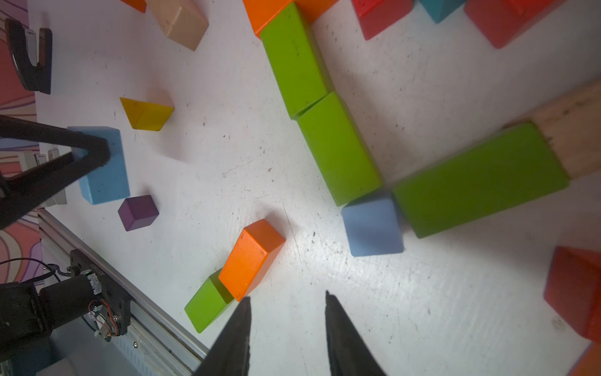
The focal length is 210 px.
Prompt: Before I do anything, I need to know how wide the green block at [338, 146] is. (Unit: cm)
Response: 3.0

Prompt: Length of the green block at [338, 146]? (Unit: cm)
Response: 6.0

